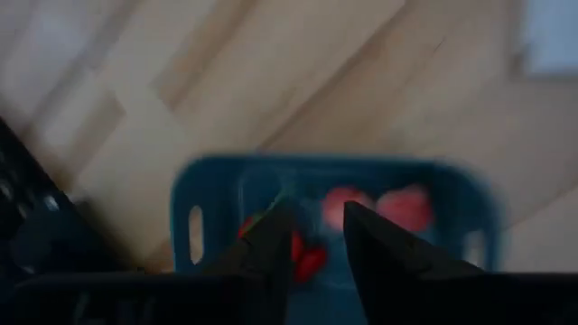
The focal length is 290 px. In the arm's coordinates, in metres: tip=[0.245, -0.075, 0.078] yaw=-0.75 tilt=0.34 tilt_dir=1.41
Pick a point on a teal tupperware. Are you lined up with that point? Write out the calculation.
Teal tupperware: pixel (329, 221)
Spot straight below the gripper: (331, 185)
Gap right in the picture ≈ 0.000 m
Gap up in the picture ≈ -0.021 m
Picture right, in the arm's axes = (cos(yaw), sin(yaw)) = (cos(-0.75), sin(-0.75)) = (0.732, -0.682)
Picture up, in the arm's axes = (-sin(yaw), cos(yaw)) = (0.682, 0.732)
Move = gap right × picture right + gap up × picture up = 0.000 × (0.732, -0.682) + (-0.021) × (0.682, 0.732) = (-0.014, -0.015) m
Goal = tip + move = (0.245, -0.075) + (-0.014, -0.015) = (0.231, -0.090) m
Length of the move = √((-0.014)² + (-0.015)²) = 0.021 m
Lined up (within 0.02 m)? 0.021 ≥ 0.02, so no
